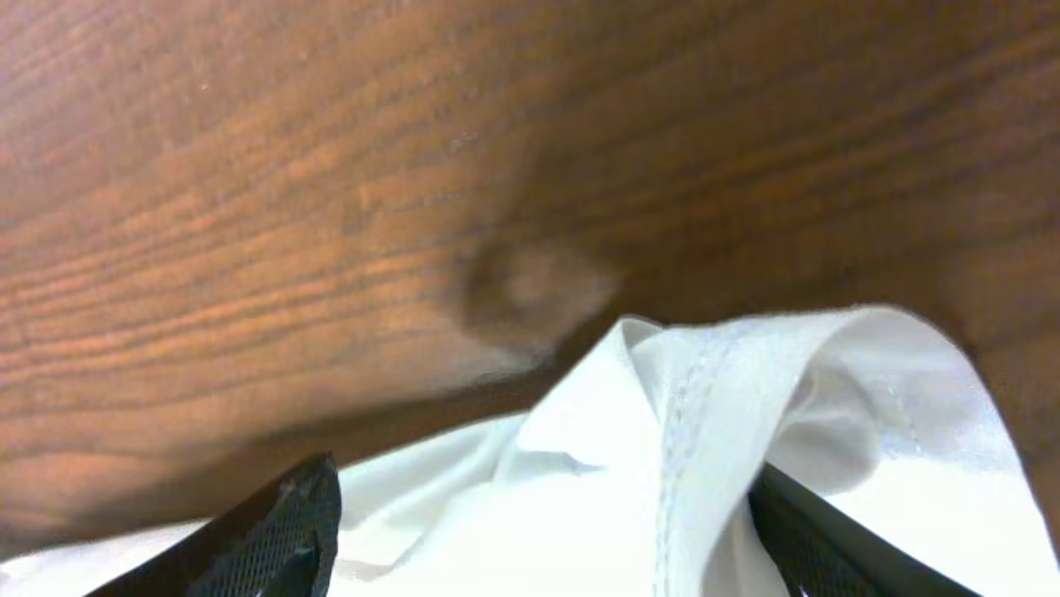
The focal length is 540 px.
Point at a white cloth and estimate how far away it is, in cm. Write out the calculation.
Position in the image: (572, 498)
Endpoints: (384, 455), (1015, 451)
Apparent size = √((1015 − 384)² + (455 − 451)²) = 631 px
Physical size ≈ 13.1 cm
Depth = focal length × physical size / apparent size = 540 × 13.1 / 631 = 11.2 cm
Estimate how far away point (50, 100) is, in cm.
15.6
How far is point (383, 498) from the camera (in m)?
0.139
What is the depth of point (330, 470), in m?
0.091
